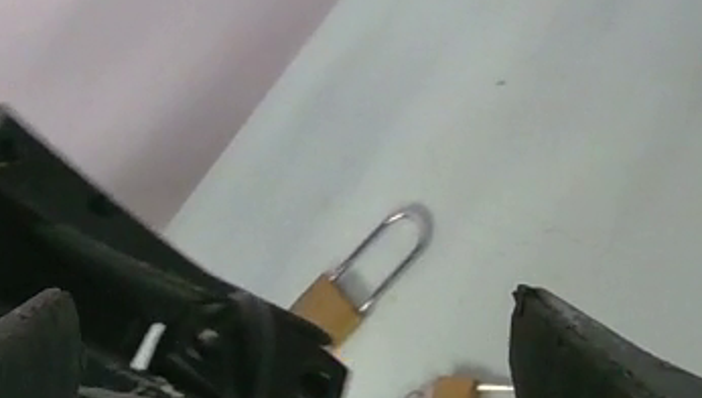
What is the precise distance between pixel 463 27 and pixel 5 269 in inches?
21.50

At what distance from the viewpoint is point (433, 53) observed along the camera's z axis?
74.1 centimetres

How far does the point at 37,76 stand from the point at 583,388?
763 mm

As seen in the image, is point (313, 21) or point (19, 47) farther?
point (313, 21)

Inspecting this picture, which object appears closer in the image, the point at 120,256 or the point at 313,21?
the point at 120,256

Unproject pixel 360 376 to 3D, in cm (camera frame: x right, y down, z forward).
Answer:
(0.5, 12.5, 61.6)

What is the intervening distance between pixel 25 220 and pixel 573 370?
0.19 meters

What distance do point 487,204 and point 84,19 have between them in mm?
419

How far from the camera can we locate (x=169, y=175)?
35.68 inches

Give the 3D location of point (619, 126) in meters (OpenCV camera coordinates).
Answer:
(0.178, -0.048, 0.593)

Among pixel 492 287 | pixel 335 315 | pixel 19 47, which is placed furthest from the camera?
pixel 19 47

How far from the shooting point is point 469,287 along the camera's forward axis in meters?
0.60

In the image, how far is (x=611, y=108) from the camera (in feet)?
1.98

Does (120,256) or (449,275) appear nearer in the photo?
(120,256)

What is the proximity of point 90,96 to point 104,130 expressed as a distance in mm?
39

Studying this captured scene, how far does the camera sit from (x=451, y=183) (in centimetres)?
65.5

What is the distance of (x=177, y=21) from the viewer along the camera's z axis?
33.38 inches

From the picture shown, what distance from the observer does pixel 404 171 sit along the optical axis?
691 millimetres

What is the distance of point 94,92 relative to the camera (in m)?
0.83

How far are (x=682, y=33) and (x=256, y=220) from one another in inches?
14.74

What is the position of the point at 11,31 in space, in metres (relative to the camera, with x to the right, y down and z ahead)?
(-0.304, -0.150, 0.761)

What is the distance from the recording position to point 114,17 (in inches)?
31.84

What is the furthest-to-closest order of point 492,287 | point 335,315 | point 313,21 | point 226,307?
point 313,21 → point 335,315 → point 492,287 → point 226,307
